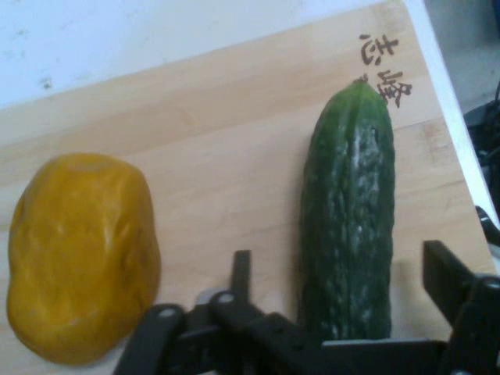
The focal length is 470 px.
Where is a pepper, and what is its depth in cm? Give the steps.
Pixel: (78, 254)
Opposite edges: (10, 257), (160, 261)
Size in pixels = √((160 - 10)² + (261 - 257)²) = 150 px
True size ≈ 6.4 cm
Depth = focal length × true size / size in pixels = 470 × 6.4 / 150 = 20.1 cm
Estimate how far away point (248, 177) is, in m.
0.25
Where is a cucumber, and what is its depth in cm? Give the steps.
Pixel: (348, 227)
Opposite edges: (300, 208), (394, 210)
Size in pixels = √((394 - 300)² + (210 - 208)²) = 94 px
True size ≈ 3.9 cm
Depth = focal length × true size / size in pixels = 470 × 3.9 / 94 = 19.5 cm
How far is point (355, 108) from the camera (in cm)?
19.6
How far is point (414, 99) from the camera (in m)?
0.24
